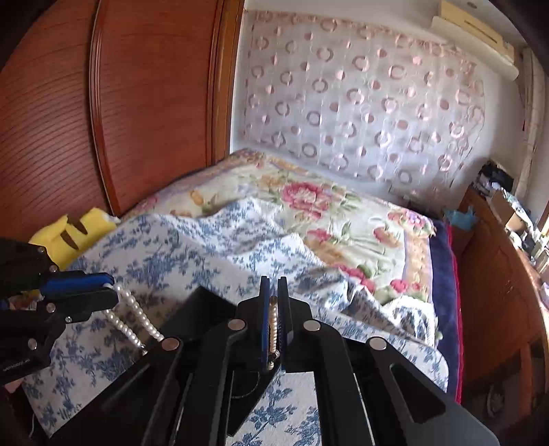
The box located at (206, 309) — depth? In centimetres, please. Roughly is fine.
The box located at (206, 309) sits about 25 cm away.
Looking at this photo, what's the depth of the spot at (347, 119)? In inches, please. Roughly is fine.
It's roughly 63 in from the lens.
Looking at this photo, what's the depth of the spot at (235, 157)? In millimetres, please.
Somewhere near 1288 mm.
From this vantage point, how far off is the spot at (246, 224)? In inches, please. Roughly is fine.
The camera is 33 in from the spot at (246, 224).
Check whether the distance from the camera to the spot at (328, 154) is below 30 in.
Nope.
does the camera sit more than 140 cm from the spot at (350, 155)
Yep.
